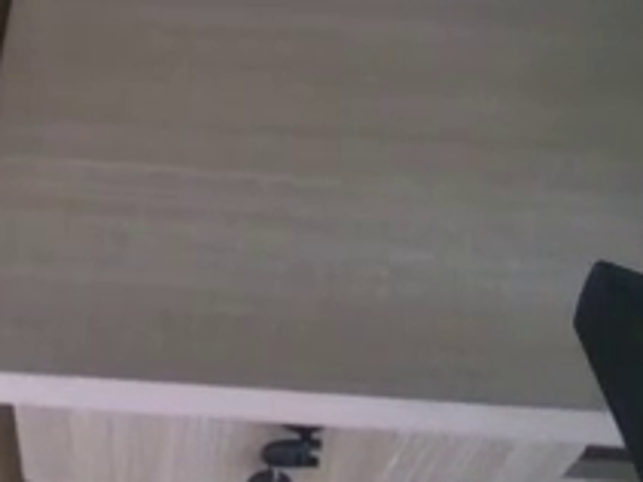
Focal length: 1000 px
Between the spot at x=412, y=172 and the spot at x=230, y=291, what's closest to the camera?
The spot at x=230, y=291
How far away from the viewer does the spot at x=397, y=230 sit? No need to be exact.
53 cm
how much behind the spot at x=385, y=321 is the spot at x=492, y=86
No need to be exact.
12 cm
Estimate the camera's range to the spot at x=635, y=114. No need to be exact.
62 cm
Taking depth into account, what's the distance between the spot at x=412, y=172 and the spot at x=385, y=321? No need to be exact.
10 cm
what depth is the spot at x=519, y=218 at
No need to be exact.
55 cm
